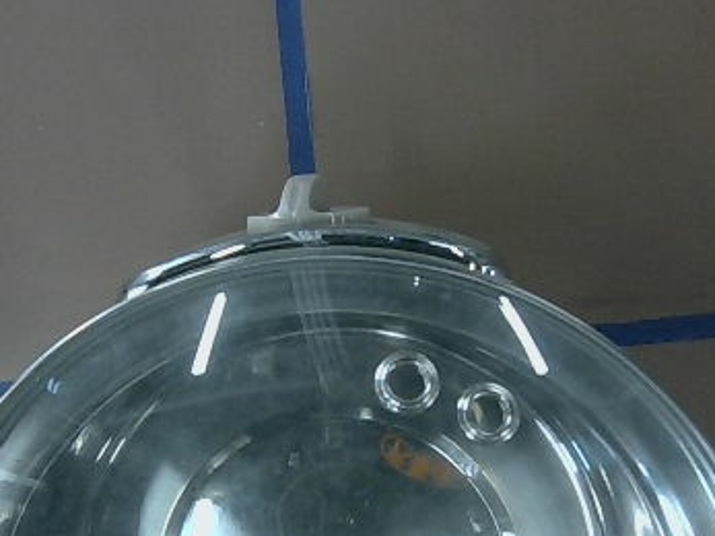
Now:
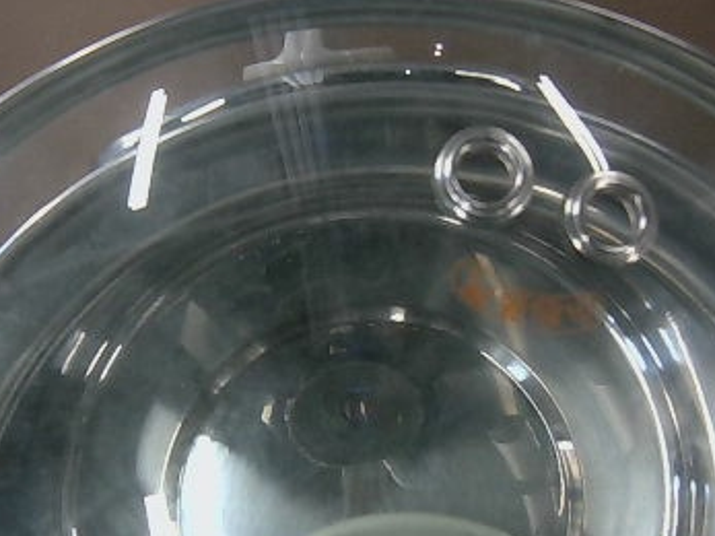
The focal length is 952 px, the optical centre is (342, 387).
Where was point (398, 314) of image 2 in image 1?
[362, 418]
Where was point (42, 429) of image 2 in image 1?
[60, 496]
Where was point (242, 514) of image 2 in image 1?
out of view
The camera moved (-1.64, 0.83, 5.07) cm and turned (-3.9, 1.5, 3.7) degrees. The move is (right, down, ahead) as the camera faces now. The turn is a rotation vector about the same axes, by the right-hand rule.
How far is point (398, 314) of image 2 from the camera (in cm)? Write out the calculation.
In image 1: (362, 418)
Lens distortion: small
With the camera's turn undone = (362, 418) rotated by (3.9, -1.5, -3.7) degrees = (337, 353)
Parallax in x = 337 − 398 = -61 px
Pixels from centre = 337 − 342 = -5 px
Depth = (focal length × move right − pixels from centre × move ahead) ÷ parallax = (952 × (-1.64) − (-5) × 5.07) ÷ (-61) = (-1561.28 − (-25.35)) ÷ (-61) = -1535.93 ÷ (-61) = 25.2 cm
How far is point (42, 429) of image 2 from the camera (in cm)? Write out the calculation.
In image 1: (60, 496)
Lens distortion: small
With the camera's turn undone = (60, 496) rotated by (3.9, -1.5, -3.7) degrees = (40, 450)
Parallax in y = 450 − 429 = 21 px
Pixels from centre = 450 − 387 = 63 px
Depth = (focal length × move down − pixels from centre × move ahead) ÷ parallax = (952 × 0.83 − 63 × 5.07) ÷ 21 = (790.16 − 319.41) ÷ 21 = 470.75 ÷ 21 = 22.4 cm
